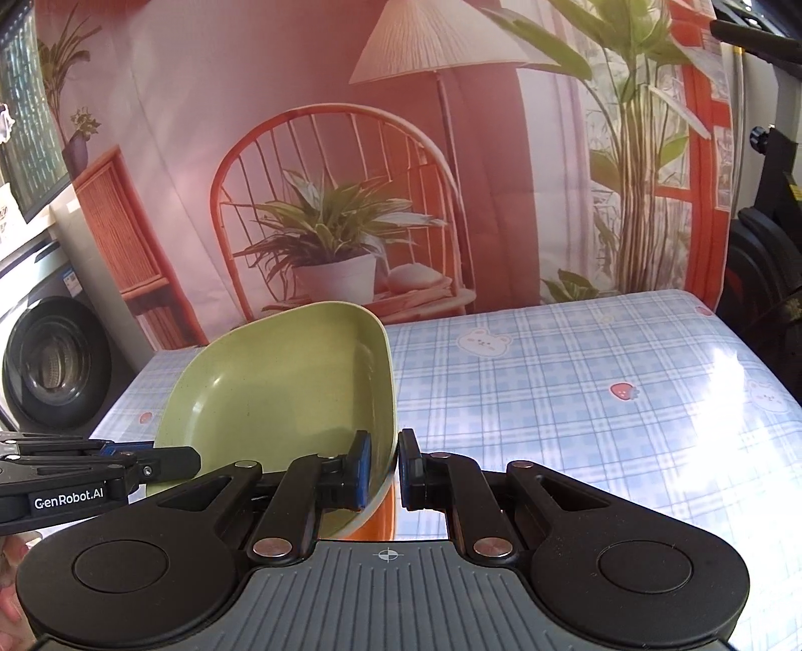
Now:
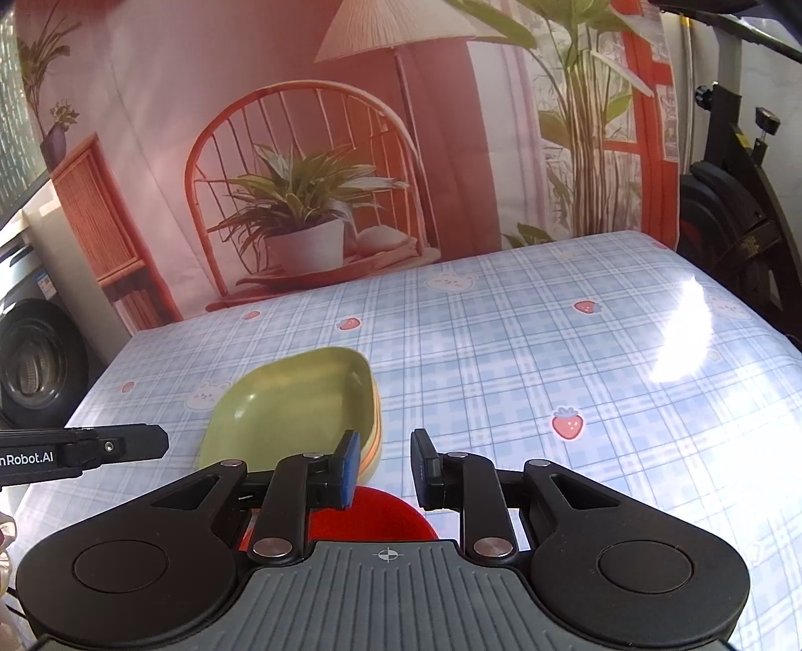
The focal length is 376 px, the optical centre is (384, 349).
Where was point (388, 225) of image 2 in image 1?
[422, 263]
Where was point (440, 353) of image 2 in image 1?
[465, 434]
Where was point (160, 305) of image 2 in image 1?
[183, 324]
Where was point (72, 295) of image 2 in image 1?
[98, 293]
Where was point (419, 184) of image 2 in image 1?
[457, 222]
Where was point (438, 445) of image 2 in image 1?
hidden
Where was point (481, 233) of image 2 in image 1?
[520, 275]
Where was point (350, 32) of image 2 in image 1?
[388, 51]
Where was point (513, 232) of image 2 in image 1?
[552, 278]
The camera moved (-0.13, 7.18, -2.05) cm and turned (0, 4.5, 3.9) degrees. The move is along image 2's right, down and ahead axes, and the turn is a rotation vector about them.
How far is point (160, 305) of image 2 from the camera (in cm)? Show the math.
In image 1: (183, 324)
Lens distortion: too large to triangulate
Depth by eye ≈ 70.6 cm
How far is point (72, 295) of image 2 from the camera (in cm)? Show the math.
In image 1: (98, 293)
Lens distortion: too large to triangulate
Depth by eye ≈ 110.8 cm
